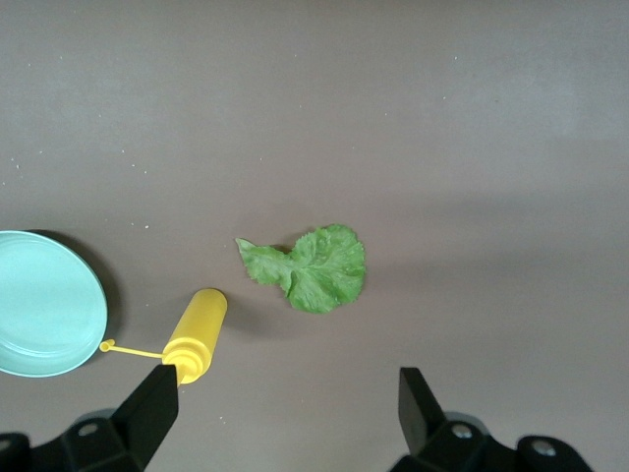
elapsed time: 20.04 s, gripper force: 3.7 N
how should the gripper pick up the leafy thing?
pinch it gently, don't crush it
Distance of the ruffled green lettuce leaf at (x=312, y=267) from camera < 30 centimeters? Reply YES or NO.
NO
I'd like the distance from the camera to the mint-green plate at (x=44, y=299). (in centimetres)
49.4 centimeters
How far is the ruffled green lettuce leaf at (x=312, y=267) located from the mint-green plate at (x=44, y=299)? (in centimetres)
35.3 centimeters
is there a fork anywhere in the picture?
no, there's no fork in view.
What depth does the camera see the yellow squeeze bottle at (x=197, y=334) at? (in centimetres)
39.4 centimeters
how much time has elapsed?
20.04 s
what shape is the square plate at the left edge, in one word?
round
